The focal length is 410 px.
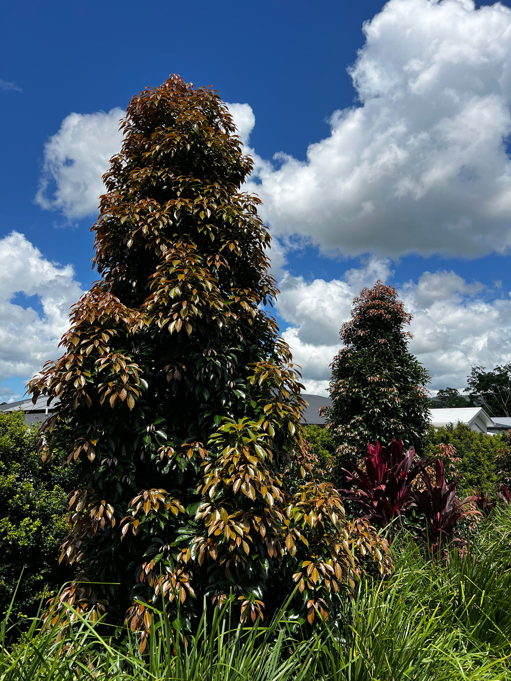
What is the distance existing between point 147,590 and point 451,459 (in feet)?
26.4

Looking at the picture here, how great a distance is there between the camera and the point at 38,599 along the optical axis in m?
5.84

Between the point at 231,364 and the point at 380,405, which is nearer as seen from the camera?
the point at 231,364

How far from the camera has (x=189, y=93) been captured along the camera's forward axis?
458 cm

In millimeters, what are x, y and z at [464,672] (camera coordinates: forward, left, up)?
(2352, -1212, -1929)

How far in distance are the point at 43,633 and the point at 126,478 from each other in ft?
3.38

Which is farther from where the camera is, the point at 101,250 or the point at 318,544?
the point at 101,250

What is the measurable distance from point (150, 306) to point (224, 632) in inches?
91.9

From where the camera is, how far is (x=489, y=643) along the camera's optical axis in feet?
9.64

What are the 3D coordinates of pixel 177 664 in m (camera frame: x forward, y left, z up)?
(2.12, 0.41, -1.69)

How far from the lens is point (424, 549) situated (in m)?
4.88

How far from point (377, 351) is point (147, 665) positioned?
313 inches

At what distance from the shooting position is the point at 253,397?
3.59 metres

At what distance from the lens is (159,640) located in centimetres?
219

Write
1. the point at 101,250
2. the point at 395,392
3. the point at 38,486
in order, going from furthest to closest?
the point at 395,392 → the point at 38,486 → the point at 101,250

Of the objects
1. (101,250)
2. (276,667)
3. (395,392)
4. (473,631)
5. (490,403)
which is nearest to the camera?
(276,667)

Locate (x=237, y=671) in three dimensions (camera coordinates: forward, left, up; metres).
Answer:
(2.08, 0.09, -1.70)

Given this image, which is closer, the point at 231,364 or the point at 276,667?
the point at 276,667

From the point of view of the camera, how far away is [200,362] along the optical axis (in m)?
3.39

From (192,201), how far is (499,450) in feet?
37.5

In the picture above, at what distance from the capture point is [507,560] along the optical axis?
354cm

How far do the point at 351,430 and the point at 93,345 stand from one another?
279 inches

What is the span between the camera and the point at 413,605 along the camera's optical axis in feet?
9.68
